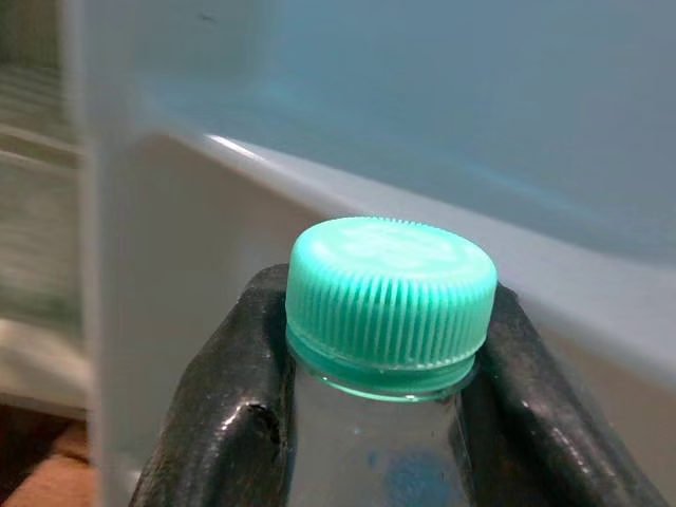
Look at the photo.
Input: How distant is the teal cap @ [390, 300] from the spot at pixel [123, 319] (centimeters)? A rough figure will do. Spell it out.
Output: Nineteen centimetres.
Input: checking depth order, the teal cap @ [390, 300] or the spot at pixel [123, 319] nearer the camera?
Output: The teal cap @ [390, 300].
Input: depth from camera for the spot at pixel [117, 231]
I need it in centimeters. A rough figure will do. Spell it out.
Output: Nineteen centimetres.
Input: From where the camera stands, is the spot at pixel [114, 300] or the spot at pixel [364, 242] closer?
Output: The spot at pixel [364, 242].
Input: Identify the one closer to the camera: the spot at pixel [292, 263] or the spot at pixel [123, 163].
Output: The spot at pixel [292, 263].
